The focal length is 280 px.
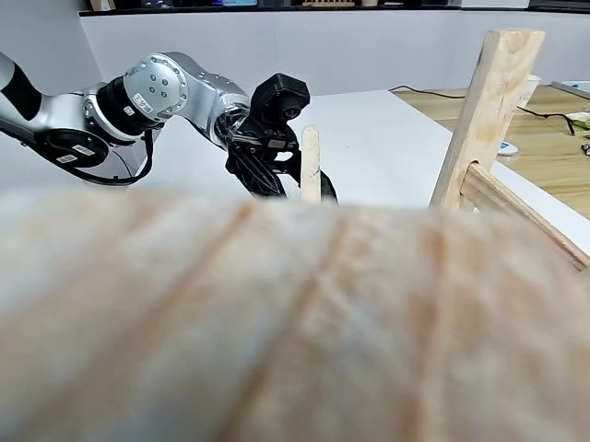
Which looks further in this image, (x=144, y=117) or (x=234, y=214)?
(x=144, y=117)

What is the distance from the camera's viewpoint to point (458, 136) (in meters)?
0.234

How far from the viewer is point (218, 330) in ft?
0.150

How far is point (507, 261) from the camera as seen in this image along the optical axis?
6.0cm

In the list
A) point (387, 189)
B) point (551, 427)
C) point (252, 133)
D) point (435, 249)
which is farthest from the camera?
point (387, 189)

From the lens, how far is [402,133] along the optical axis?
0.665 m

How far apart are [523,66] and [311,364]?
26.6 cm

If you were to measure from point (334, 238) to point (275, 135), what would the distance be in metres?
0.216

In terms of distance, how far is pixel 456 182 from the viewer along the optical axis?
251 millimetres

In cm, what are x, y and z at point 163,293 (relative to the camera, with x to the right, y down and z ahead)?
(-2.4, 1.1, 4.9)

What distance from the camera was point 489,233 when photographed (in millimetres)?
68

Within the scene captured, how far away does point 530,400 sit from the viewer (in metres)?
0.038

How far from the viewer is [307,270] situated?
0.055 metres

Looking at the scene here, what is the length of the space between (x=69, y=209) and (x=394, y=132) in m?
0.710

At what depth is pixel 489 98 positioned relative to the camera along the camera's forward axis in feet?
0.696

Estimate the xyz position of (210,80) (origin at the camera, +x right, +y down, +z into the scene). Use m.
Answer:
(-0.092, -0.155, 0.288)

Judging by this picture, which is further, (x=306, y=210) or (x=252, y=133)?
(x=252, y=133)

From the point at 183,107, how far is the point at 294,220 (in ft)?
0.968

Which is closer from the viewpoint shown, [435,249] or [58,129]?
[435,249]

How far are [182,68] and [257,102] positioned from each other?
11.0cm

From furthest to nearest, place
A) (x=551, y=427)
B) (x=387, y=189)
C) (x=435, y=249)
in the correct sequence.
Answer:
(x=387, y=189)
(x=435, y=249)
(x=551, y=427)

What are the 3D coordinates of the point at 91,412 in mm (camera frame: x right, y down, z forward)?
(-27, 24, 36)

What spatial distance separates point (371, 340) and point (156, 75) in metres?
0.351
